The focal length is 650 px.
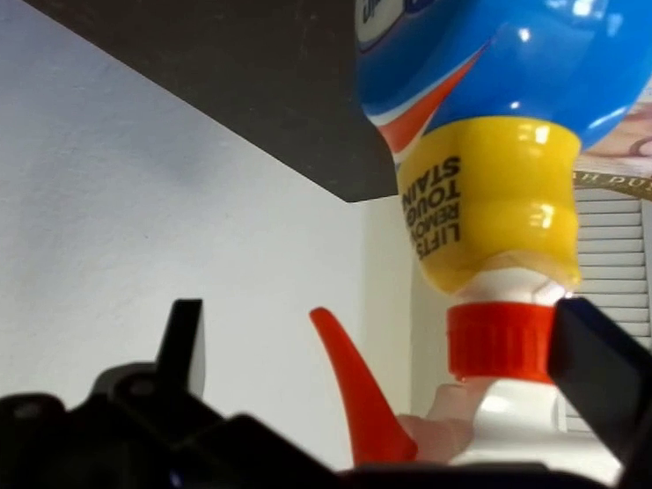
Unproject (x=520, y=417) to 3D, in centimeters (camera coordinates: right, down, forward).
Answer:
(5.8, 5.2, 20.1)

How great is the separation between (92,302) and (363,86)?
0.542 m

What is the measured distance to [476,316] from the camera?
8.27 inches

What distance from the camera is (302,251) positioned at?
106.0 cm

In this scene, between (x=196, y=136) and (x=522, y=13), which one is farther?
(x=196, y=136)

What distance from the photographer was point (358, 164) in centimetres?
58.7

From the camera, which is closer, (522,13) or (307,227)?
(522,13)

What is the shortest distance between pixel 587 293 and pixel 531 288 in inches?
59.17

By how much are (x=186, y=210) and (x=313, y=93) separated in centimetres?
41.0

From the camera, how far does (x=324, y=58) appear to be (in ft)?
1.392

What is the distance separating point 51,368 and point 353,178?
0.365 m

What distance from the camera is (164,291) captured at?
793 mm

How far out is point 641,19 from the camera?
0.209m

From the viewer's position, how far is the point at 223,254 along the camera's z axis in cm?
89.3

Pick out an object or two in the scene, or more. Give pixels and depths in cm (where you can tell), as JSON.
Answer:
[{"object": "bottle", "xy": [535, 34], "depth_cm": 20.2}, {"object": "red trigger", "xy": [359, 395]}]

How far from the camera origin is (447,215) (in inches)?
8.53

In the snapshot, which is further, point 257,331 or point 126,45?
point 257,331

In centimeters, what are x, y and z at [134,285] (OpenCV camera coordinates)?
(-22.9, 4.9, 75.2)
